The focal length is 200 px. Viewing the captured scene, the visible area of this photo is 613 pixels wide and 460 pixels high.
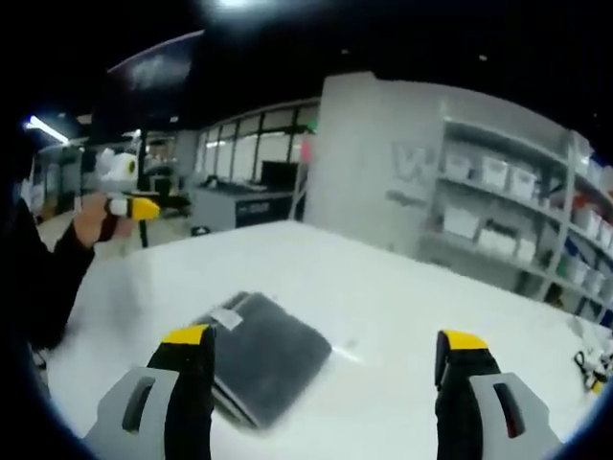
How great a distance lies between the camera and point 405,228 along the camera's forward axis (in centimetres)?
236.0

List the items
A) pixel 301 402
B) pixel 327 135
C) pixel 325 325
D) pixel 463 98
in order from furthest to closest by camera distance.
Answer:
pixel 327 135 > pixel 463 98 > pixel 325 325 > pixel 301 402

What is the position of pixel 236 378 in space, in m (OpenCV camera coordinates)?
(-0.098, 0.164, 0.186)

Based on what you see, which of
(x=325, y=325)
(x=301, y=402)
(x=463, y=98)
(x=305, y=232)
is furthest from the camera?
(x=463, y=98)

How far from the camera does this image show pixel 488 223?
175.5 centimetres

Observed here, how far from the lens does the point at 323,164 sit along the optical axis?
2.70m

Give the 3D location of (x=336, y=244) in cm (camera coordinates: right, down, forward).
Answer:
(7.8, 2.1, 87.5)

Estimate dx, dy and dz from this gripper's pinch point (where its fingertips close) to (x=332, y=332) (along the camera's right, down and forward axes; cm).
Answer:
(1.6, 12.3, 23.9)

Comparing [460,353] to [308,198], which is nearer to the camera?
[460,353]

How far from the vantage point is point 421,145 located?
2036mm

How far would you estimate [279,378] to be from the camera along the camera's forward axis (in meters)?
0.21

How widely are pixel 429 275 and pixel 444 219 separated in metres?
1.44

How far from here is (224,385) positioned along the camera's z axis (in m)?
0.17

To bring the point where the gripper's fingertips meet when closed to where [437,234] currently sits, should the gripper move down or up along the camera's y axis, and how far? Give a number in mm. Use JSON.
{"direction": "up", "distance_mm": 110}

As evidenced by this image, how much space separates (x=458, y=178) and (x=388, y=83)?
167.2 centimetres

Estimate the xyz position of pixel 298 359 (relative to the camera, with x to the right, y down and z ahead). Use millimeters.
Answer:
(-27, 161, 239)

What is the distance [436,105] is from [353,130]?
3.850 ft

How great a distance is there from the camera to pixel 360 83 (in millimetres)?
2170

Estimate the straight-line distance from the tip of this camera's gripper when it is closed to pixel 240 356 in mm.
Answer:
174

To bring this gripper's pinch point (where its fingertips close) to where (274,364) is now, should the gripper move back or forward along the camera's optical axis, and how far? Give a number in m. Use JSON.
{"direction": "forward", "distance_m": 0.095}

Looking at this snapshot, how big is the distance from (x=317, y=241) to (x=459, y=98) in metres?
2.57

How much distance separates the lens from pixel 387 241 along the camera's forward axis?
2519 mm

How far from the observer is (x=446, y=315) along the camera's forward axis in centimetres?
43.5

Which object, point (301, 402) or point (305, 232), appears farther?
point (305, 232)

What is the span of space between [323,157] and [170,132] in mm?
4630

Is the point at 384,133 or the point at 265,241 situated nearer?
the point at 265,241

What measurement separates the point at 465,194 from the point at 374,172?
3.860ft
